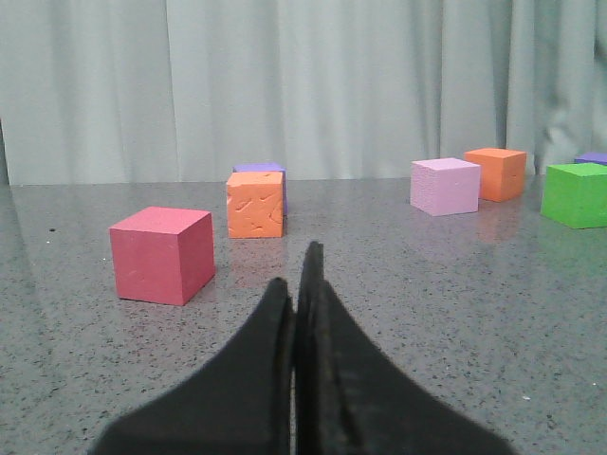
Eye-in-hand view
Would point (131, 170) be farther from the viewpoint than point (508, 312)? Write 1 for yes and 0 for no.
=> 1
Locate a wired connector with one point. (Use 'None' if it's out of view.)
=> None
How far from the red cube at (162, 254) is point (353, 138)? Roughly is fine. (Use 'None' if it's out of view.)
=> roughly 48 cm
